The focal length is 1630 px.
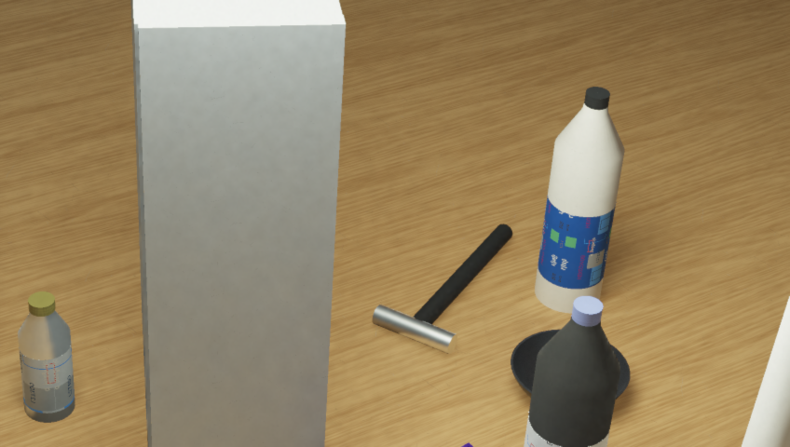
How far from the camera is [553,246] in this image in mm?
2106

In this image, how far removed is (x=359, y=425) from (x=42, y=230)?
0.571 m

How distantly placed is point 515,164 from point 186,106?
1036 mm

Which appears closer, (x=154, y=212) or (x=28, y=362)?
(x=154, y=212)

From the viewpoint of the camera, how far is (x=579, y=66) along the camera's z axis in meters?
2.699

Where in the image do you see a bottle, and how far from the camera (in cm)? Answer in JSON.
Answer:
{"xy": [579, 206], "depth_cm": 205.4}

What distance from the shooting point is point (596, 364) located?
1664mm

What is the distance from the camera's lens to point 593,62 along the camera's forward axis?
2.713 metres

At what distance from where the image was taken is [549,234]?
210.6 cm

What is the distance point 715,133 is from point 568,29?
0.378 m

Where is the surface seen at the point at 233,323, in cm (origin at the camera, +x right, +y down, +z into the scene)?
(-16.1, 10.0, 162.5)

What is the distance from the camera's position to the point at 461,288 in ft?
7.070

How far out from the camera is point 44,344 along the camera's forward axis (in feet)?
6.081

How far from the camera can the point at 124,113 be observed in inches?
98.11

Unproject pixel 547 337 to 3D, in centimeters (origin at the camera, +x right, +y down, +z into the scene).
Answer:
(19.2, 14.4, 205.2)

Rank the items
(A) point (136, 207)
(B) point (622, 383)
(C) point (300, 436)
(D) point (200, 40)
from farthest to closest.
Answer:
(A) point (136, 207) → (B) point (622, 383) → (C) point (300, 436) → (D) point (200, 40)

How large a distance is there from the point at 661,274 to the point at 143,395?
734mm

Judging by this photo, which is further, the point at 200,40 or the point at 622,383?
the point at 622,383
